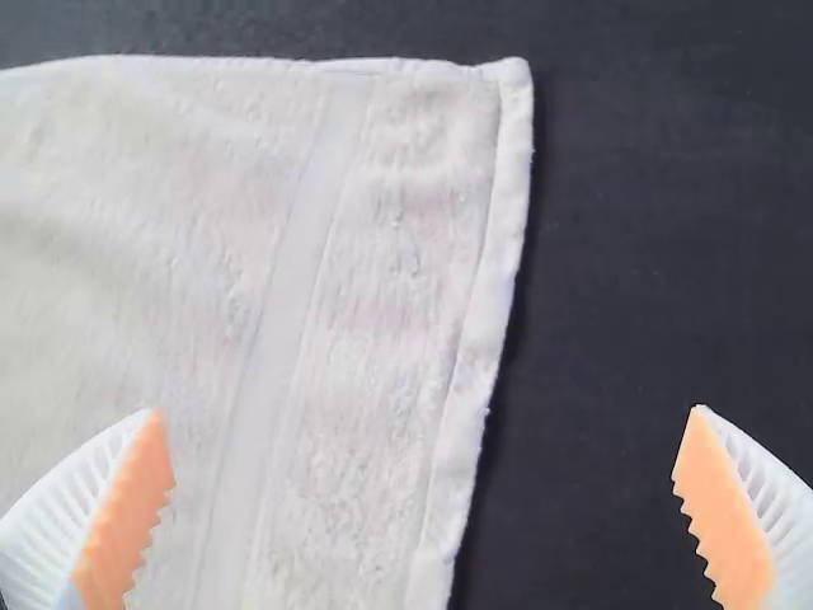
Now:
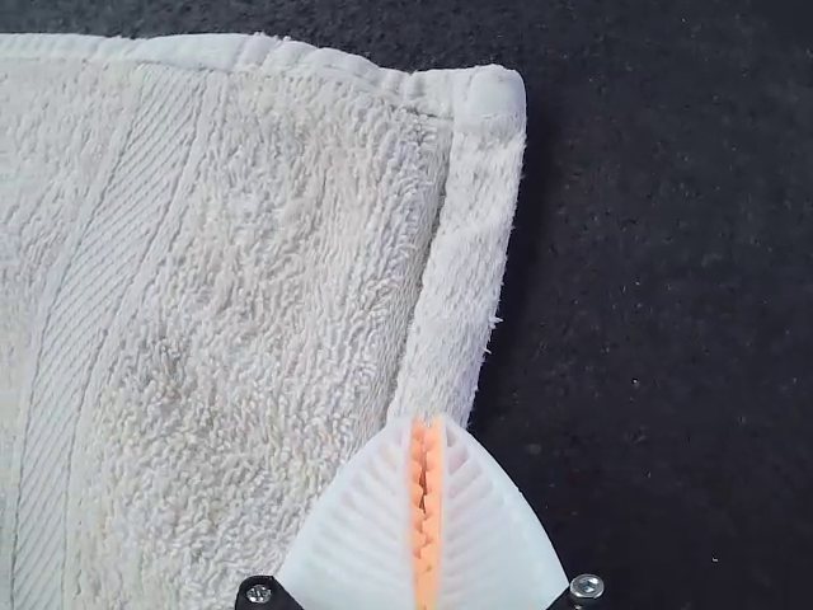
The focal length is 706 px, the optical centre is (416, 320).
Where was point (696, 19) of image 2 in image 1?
[611, 52]
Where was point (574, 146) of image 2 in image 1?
[552, 112]
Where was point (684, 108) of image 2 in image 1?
[604, 93]
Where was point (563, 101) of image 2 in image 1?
[546, 93]
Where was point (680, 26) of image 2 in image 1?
[602, 56]
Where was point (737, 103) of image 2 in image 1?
[632, 89]
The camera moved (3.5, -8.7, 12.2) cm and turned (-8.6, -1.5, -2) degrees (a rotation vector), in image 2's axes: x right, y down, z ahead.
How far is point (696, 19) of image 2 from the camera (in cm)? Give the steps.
Match in image 1: (611, 52)
Lens distortion: too large to triangulate
Estimated depth ≈ 12.7 cm
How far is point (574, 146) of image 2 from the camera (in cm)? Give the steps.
Match in image 1: (552, 112)
Lens distortion: too large to triangulate
Estimated depth ≈ 12.5 cm
